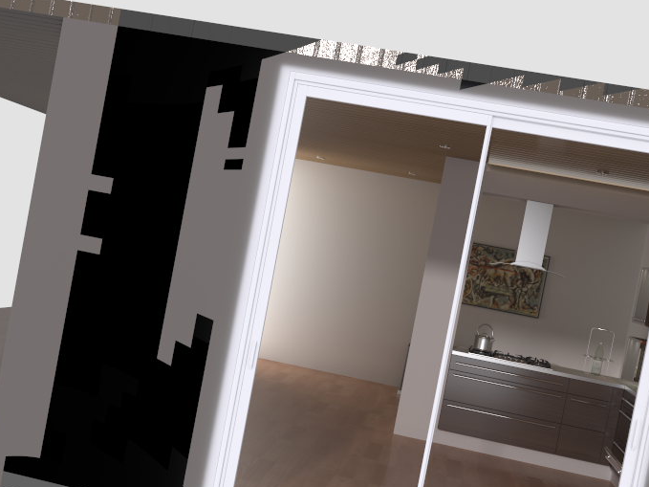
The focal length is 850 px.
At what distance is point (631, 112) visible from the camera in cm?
453

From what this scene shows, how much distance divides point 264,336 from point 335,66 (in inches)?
274

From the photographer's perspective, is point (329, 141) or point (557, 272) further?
point (557, 272)

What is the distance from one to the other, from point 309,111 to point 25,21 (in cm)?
235

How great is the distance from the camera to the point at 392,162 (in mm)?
9505

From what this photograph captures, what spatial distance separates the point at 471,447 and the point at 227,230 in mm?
4213

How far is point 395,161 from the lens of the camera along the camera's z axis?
30.7 ft

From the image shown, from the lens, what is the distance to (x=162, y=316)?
4885mm

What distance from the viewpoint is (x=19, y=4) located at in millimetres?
5059

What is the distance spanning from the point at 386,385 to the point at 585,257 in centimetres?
301

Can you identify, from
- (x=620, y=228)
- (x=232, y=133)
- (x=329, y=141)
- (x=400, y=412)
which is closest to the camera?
(x=232, y=133)

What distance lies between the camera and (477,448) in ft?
26.2

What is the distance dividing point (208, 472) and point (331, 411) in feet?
12.7

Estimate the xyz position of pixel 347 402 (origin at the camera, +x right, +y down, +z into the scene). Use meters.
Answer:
(0.25, 1.74, 9.28)

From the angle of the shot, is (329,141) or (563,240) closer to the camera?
(329,141)

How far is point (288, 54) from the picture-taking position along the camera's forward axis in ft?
15.8

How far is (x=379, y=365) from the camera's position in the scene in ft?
36.3

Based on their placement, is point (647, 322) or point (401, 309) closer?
point (647, 322)

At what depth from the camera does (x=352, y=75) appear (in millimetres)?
4758

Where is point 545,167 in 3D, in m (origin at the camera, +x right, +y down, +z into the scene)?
(1.98, -0.67, 7.60)

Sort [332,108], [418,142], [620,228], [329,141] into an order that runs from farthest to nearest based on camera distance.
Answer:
[620,228] → [329,141] → [418,142] → [332,108]

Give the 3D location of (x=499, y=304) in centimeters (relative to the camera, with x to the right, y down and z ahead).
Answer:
(224, 78, 1084)

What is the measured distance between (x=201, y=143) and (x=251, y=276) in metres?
0.81
